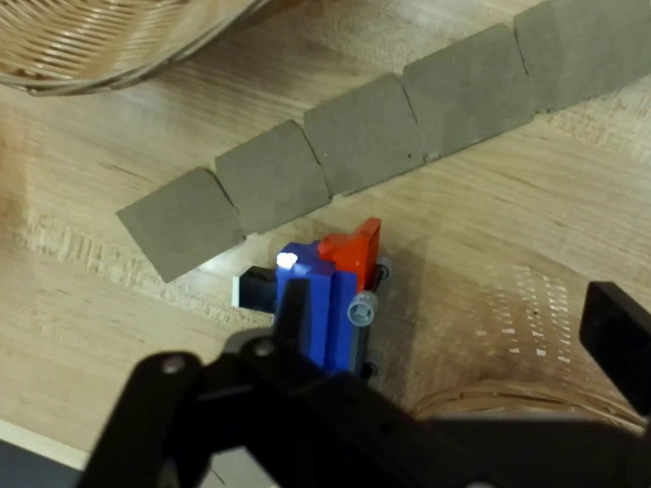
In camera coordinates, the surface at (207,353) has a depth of 29.5 cm.
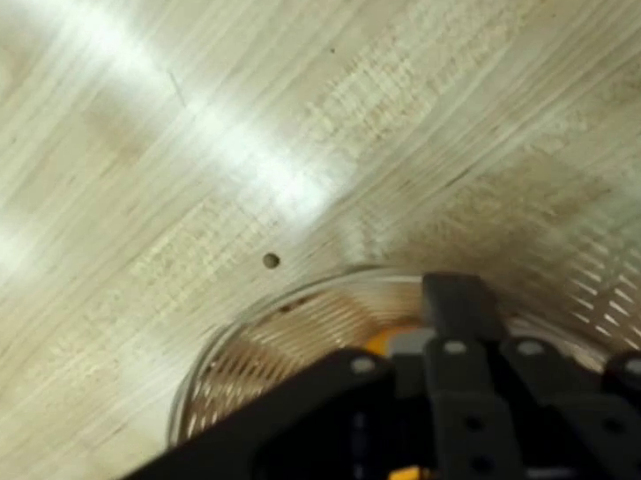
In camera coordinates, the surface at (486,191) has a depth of 20.1 cm.
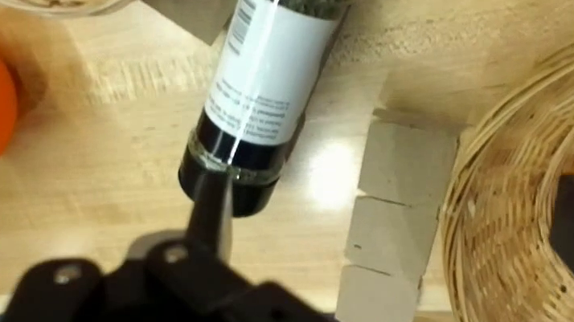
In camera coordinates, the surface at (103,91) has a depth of 33.9 cm.
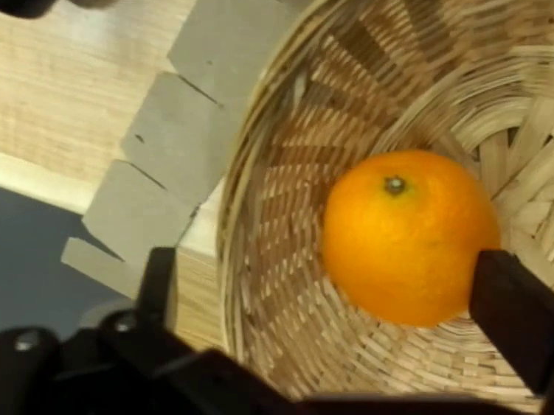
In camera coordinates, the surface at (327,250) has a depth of 18.7 cm.
